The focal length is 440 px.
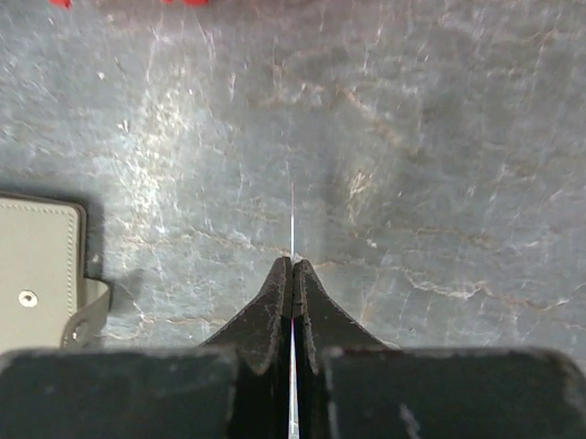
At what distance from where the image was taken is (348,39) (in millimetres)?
209

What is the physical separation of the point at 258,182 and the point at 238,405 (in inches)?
7.49

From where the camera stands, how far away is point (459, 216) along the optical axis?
22.7 cm

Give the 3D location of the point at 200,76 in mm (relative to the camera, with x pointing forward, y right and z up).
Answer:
(215, -45, 71)

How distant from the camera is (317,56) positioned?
21.1 centimetres

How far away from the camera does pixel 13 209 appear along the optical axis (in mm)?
216

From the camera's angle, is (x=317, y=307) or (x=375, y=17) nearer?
(x=317, y=307)

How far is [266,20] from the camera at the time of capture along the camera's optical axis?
208 mm

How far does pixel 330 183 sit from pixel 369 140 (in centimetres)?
2.9

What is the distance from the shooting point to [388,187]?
0.22 m

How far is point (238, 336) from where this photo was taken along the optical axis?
85 millimetres

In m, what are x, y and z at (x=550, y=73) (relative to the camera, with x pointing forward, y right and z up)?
(0.209, 0.126, 0.071)

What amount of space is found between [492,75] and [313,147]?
9.4cm

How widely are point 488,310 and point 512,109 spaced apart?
0.11 m

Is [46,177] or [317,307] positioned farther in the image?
[46,177]

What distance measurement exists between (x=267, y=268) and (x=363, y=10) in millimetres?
138

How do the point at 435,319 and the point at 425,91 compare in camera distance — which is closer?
the point at 425,91

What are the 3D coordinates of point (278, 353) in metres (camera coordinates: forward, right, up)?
(0.075, -0.002, -0.023)

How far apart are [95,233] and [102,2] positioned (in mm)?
117

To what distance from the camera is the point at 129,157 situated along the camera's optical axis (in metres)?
0.23

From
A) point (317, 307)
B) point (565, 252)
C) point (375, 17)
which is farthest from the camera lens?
point (565, 252)

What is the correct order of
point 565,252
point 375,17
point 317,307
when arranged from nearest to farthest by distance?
point 317,307, point 375,17, point 565,252

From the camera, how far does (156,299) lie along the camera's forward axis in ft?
0.80
